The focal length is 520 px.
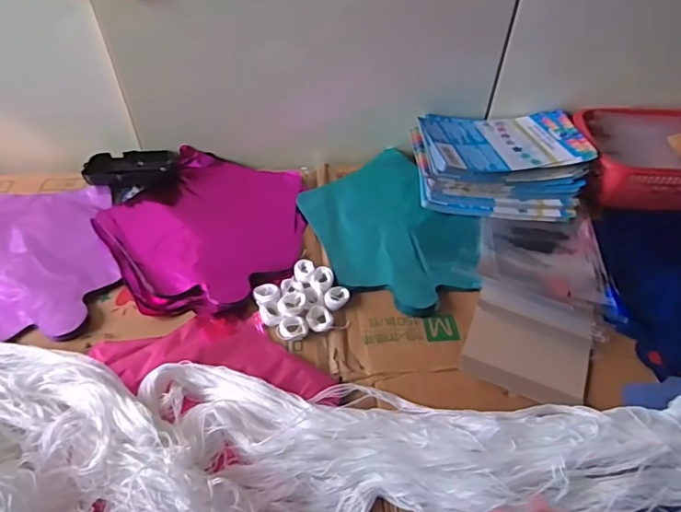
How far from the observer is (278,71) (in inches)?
27.08

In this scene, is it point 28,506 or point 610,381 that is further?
point 610,381

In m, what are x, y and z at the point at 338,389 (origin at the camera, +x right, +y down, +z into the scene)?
(-0.002, 0.122, 0.475)

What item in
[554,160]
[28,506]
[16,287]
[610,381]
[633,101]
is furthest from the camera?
[633,101]

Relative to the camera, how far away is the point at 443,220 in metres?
0.648

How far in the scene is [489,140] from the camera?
66.3 centimetres

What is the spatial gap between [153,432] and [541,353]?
364 mm

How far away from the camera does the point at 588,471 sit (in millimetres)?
427

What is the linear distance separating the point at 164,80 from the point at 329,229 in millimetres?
286

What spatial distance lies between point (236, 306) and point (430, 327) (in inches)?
7.97

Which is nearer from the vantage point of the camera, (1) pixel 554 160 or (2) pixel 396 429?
(2) pixel 396 429

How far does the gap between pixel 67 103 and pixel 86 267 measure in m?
0.231

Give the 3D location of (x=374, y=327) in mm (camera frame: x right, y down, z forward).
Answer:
(35, 73, 531)

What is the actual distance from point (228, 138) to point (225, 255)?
0.658ft

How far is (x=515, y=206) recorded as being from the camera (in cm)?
64.5

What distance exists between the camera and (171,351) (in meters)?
0.500

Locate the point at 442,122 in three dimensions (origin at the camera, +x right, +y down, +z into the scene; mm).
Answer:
(134, -177, 683)

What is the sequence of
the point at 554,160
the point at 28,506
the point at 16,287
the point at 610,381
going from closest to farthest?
the point at 28,506 < the point at 610,381 < the point at 16,287 < the point at 554,160

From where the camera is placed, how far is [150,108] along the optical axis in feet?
2.191

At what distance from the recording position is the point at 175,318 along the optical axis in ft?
1.734

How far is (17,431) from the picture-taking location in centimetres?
41.5

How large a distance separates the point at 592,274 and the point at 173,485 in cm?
47.7

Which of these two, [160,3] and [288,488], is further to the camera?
[160,3]
